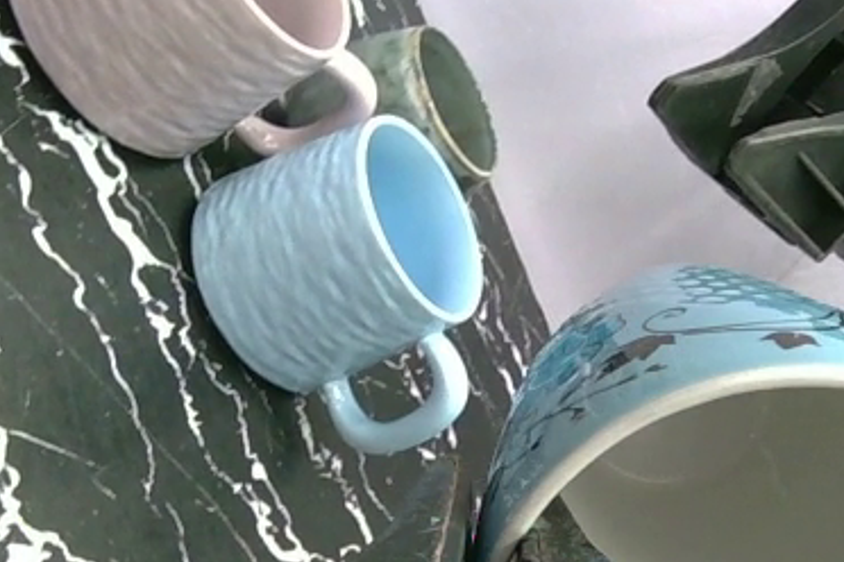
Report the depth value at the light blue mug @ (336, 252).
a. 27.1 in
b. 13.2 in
b
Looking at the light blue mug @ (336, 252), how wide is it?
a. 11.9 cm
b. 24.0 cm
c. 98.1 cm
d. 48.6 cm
a
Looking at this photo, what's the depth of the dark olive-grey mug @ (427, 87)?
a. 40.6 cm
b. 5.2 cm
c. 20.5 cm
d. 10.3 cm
a
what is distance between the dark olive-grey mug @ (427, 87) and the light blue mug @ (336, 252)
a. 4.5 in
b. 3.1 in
a
